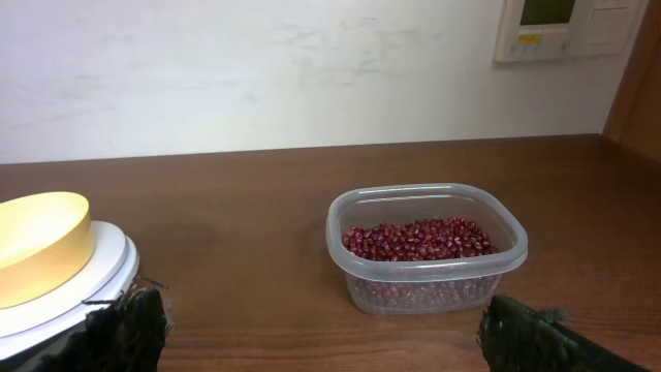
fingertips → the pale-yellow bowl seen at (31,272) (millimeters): 279
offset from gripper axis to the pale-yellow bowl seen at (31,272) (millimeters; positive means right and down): [-228, 95]
